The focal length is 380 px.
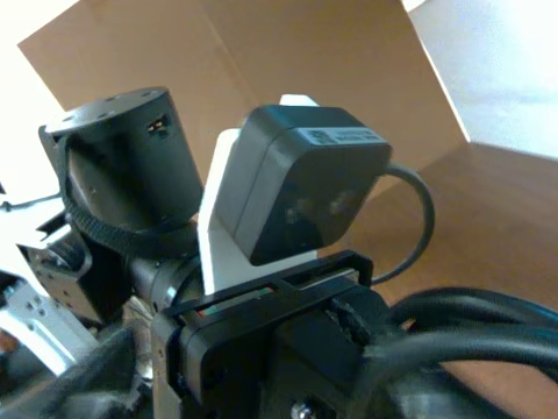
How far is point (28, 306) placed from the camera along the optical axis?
0.402 meters

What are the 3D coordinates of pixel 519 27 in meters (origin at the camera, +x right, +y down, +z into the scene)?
(0.388, -0.295, 0.629)

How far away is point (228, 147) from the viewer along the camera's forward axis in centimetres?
10.9

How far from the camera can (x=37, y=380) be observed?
1.567 m

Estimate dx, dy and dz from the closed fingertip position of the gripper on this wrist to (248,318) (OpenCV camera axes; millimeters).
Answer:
(-4, 0, 24)

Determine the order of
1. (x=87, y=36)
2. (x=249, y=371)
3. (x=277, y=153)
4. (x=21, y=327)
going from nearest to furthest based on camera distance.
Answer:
(x=277, y=153) → (x=249, y=371) → (x=21, y=327) → (x=87, y=36)

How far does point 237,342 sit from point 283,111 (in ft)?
0.223

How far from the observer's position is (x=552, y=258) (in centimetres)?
53.4

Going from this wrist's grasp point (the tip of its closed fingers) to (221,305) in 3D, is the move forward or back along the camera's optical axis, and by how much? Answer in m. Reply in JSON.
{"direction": "forward", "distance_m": 0.030}

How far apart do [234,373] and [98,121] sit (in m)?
0.108

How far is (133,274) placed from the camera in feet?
0.659

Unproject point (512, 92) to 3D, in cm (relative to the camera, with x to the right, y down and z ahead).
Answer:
(44.0, -22.1, 73.4)

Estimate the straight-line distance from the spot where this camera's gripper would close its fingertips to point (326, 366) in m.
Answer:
0.026

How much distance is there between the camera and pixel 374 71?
94.1cm

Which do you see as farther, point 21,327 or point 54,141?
point 21,327

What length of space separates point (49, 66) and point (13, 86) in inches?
78.55

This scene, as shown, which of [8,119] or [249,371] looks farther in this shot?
[8,119]

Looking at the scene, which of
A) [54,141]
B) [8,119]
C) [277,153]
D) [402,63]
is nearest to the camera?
[277,153]

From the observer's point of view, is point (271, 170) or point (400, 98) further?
point (400, 98)

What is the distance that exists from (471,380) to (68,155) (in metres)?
0.477

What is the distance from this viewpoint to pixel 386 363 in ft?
0.266

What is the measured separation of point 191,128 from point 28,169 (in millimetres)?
2201

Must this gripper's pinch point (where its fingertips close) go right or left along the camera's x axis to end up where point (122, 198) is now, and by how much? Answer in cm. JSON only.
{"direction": "left", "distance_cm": 6.4}

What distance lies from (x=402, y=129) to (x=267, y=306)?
946 millimetres

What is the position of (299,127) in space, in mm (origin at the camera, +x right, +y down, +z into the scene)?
(5, -21, 98)

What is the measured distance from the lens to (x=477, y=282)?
57.0cm

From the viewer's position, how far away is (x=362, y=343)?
12.0cm
